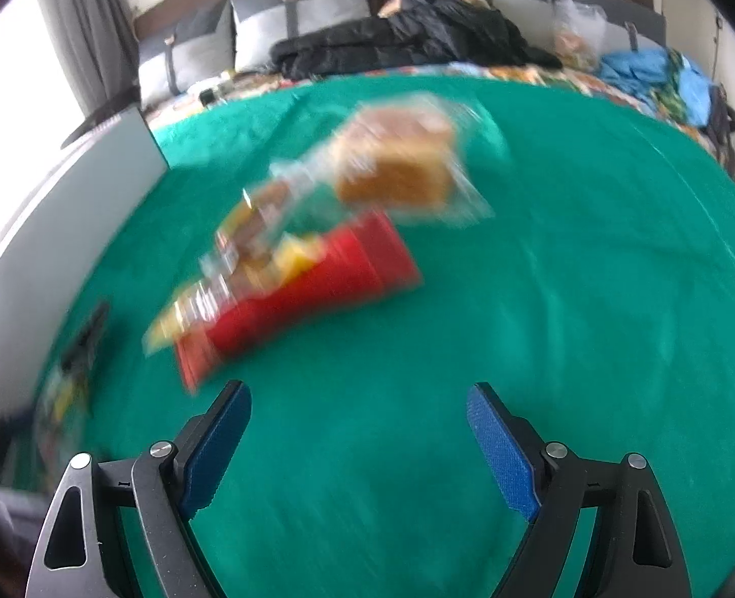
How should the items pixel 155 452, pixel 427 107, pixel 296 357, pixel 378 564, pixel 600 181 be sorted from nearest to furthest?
pixel 155 452 < pixel 378 564 < pixel 296 357 < pixel 427 107 < pixel 600 181

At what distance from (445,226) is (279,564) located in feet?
0.634

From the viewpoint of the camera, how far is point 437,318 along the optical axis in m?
0.146

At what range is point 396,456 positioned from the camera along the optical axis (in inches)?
4.43

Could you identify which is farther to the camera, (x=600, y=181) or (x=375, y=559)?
(x=600, y=181)

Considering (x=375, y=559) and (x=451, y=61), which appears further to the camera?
(x=451, y=61)

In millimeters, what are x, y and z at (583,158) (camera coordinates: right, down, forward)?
(195, -125, 211)

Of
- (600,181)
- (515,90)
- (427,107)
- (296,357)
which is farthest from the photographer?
(515,90)

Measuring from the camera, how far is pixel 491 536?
87 mm

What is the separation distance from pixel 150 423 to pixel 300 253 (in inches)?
4.94

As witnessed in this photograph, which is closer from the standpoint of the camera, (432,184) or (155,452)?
(155,452)

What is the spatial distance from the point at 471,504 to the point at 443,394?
48mm

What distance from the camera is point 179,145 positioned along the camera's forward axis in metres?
0.350

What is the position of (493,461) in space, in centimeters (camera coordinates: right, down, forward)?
(4.0, 5.1, 8.4)

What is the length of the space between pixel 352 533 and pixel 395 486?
26 millimetres

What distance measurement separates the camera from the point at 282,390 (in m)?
0.135

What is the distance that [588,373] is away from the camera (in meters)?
0.116

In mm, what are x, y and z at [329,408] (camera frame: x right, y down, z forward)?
(-16, 47, 128)

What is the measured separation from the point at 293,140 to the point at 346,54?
613 mm

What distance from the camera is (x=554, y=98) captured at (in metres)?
0.298

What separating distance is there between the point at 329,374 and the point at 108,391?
0.152m

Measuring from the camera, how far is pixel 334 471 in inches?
4.40

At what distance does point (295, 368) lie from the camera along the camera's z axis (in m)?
0.141
